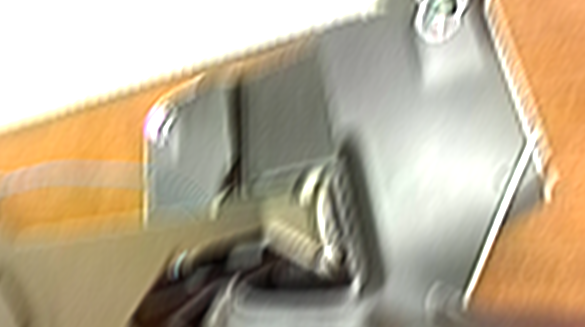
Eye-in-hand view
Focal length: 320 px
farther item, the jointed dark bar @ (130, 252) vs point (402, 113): Point (402, 113)
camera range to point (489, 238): 0.359 m
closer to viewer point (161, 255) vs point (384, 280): Point (161, 255)
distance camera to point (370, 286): 0.410 m
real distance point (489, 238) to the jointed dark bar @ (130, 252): 0.367 m
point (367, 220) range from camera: 0.426 m
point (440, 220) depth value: 0.391 m
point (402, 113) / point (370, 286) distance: 0.238 m
